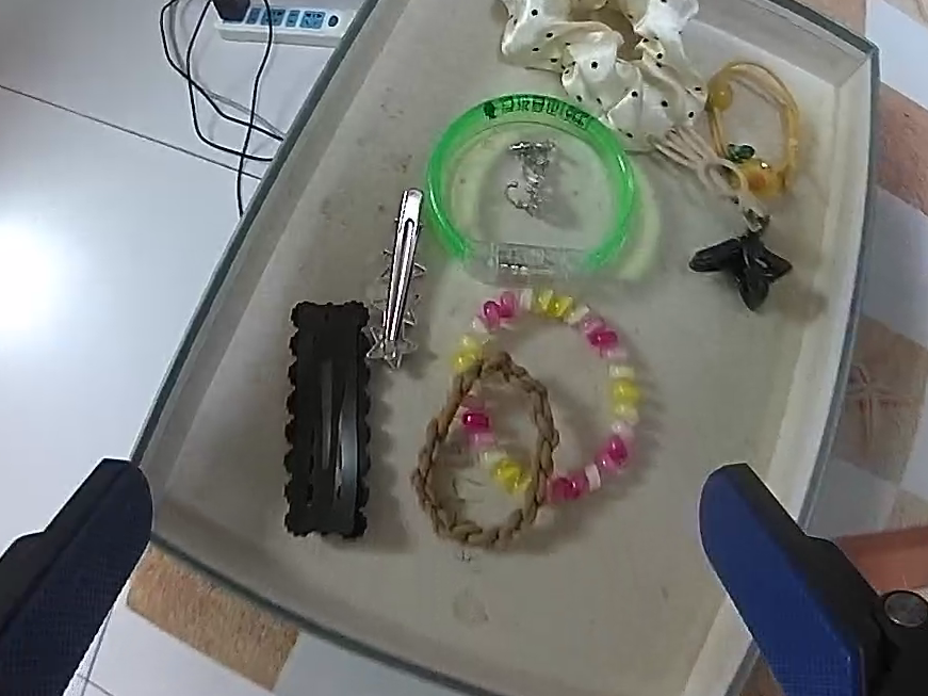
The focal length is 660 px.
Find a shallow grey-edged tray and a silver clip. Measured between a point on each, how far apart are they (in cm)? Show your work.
Shallow grey-edged tray: at (601, 622), depth ≈ 19.9 cm
Silver clip: at (393, 344), depth ≈ 22.4 cm
Offset in the image plane ≈ 12.0 cm
Depth offset = 22.4 − 19.9 = 2.5 cm
Distance = √(offset in the image plane² + depth offset²) = √(12.0² + 2.5²) = 12.3 cm
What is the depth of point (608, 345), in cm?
22.1
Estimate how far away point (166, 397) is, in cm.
19.9
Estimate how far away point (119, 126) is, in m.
0.917
